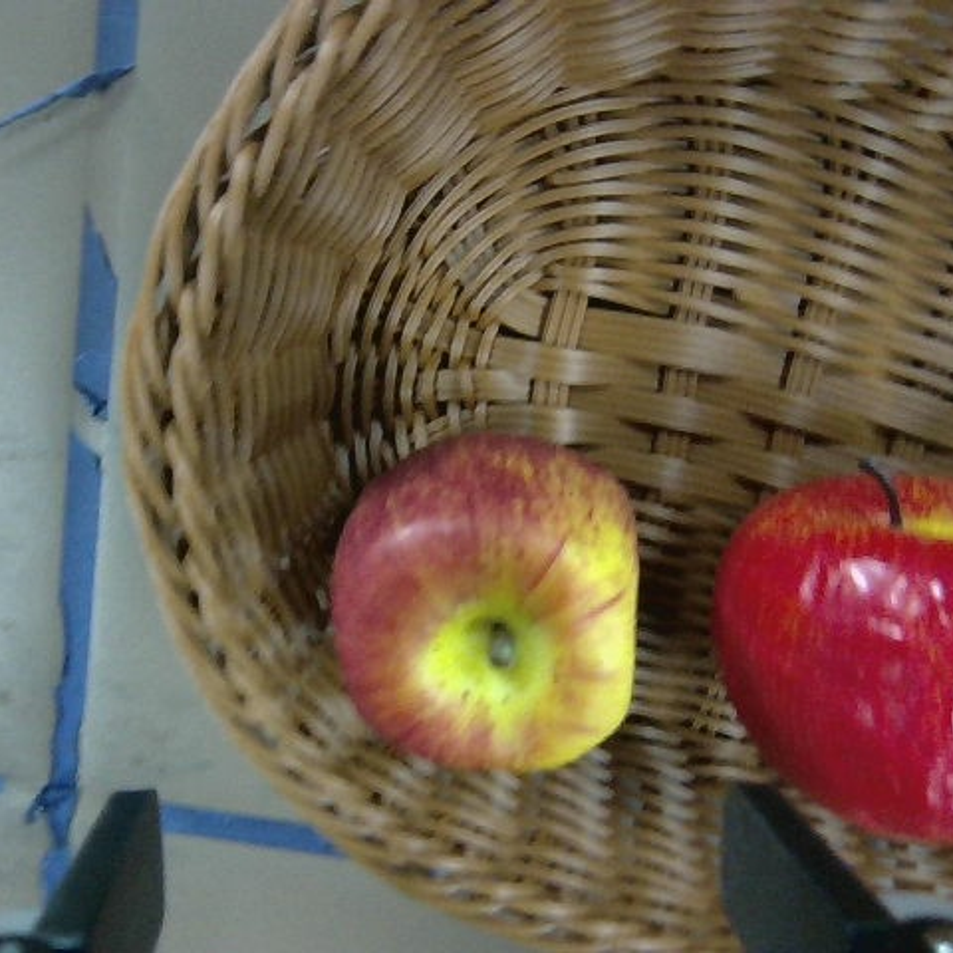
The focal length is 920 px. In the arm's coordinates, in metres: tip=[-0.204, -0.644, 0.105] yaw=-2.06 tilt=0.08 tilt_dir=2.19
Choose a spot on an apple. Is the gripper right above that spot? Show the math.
Apple: at (487, 556)
Spot straight below the gripper: (434, 736)
Error right in the image ≈ 0.011 m
Error up in the image ≈ 0.040 m
Image right, in the arm's axes = (cos(yaw), sin(yaw)) = (cos(-2.06), sin(-2.06)) = (-0.470, -0.883)
Image up, in the arm's axes = (-sin(yaw), cos(yaw)) = (0.883, -0.470)
Move = error right × image right + error up × image up = 0.011 × (-0.470, -0.883) + 0.040 × (0.883, -0.470) = (0.030, -0.029) m
Goal = tip + move = (-0.204, -0.644) + (0.030, -0.029) = (-0.174, -0.673) m
Length of the move = √(0.030² + (-0.029)²) = 0.042 m
Lined up (within 0.02 m)? 0.042 ≥ 0.02, so no
